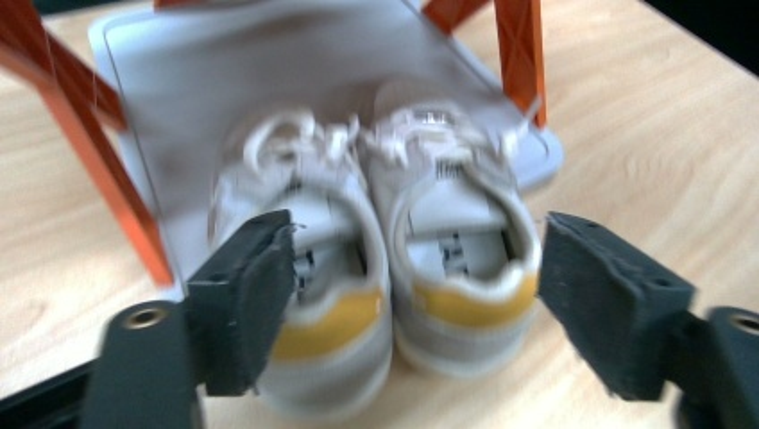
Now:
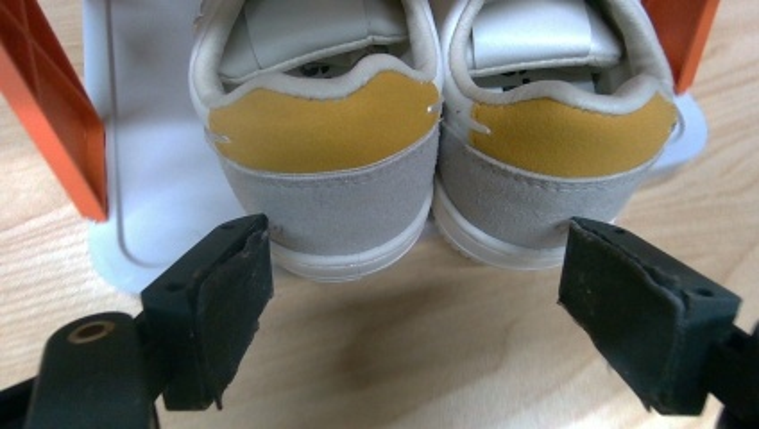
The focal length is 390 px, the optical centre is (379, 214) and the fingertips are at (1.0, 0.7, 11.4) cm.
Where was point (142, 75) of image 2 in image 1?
[173, 183]
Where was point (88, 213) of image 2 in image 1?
[161, 283]
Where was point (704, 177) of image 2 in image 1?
[571, 181]
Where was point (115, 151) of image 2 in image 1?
[167, 237]
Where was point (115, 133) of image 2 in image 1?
[163, 224]
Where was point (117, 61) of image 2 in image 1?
[152, 176]
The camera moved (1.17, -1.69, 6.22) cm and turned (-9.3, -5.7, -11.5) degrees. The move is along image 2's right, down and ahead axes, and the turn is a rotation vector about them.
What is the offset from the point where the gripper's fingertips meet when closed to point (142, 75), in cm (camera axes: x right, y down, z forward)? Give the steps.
Match in image 1: (173, 183)
Lens distortion: small
Corrected for the turn = (173, 183) rotated by (9.3, 5.7, 11.5) degrees = (230, 84)
Parallax in x = 230 - 142 = 88 px
Pixels from centre = 230 - 379 = -149 px
Depth = (focal length × move right - pixels from centre × move ahead) / parallax = (390 × 1.17 - (-149) × 6.22) / 88 = (456.3 - (-926.78)) / 88 = 1383.08 / 88 = 15.7 cm
Right of the camera ≈ -9.7 cm
Down from the camera ≈ -5.7 cm
From the fingertips = (right, down, depth) - fingertips = (-9.7, -5.7, 15.7) - (1.0, 0.7, 11.4) = (-10.7, -6.4, 4.3) cm
Would closing now pinch that exact spot? no
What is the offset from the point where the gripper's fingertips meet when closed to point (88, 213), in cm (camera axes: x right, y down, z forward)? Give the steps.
Match in image 1: (161, 283)
Lens distortion: small
Corrected for the turn = (161, 283) rotated by (9.3, 5.7, 11.5) degrees = (208, 179)
Parallax in x = 208 - 88 = 120 px
Pixels from centre = 208 - 379 = -171 px
Depth = (focal length × move right - pixels from centre × move ahead) / parallax = (390 × 1.17 - (-171) × 6.22) / 120 = (456.3 - (-1063.62)) / 120 = 1519.92 / 120 = 12.7 cm
Right of the camera = (x - centre x) × depth / focal length = (88 - 379) × 12.7 / 390 = -9.5 cm
Down from the camera = (y - centre y) × depth / focal length = (213 - 214) × 12.7 / 390 = 0.0 cm
From the fingertips = (right, down, depth) - fingertips = (-9.5, 0.0, 12.7) - (1.0, 0.7, 11.4) = (-10.5, -0.7, 1.3) cm
Would closing now pinch that exact spot? no
